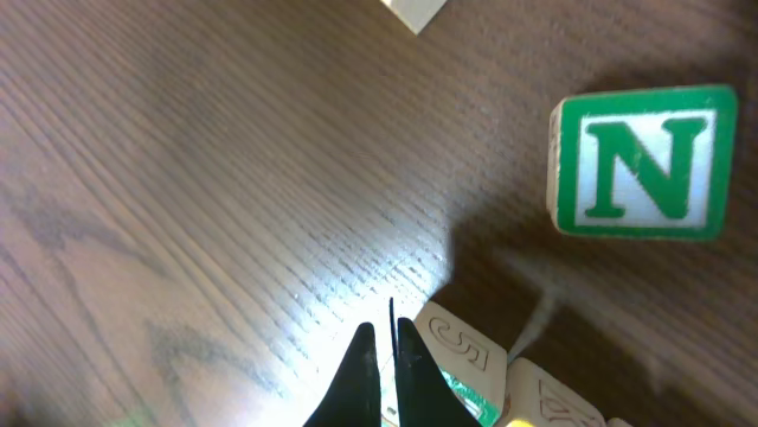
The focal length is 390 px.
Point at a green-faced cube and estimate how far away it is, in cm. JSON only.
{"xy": [641, 141], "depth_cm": 7.4}
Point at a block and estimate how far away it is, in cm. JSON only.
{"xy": [543, 403], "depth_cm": 10.0}
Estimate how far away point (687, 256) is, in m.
0.099
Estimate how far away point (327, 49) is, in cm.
12.6
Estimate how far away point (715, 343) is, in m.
0.100
